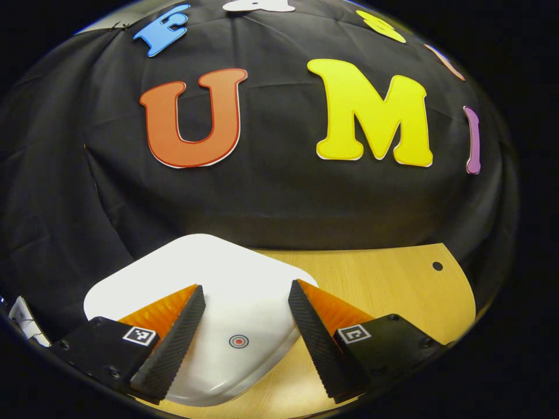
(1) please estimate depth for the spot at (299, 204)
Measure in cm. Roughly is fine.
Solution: roughly 46 centimetres
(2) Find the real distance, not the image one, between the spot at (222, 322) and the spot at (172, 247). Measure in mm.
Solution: roughly 121 millimetres
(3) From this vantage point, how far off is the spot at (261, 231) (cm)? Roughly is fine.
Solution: roughly 51 centimetres
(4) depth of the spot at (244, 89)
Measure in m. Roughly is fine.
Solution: roughly 0.33 metres
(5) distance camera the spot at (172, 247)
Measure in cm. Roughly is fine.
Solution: roughly 19 centimetres
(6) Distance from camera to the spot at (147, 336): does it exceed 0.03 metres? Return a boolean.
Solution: true
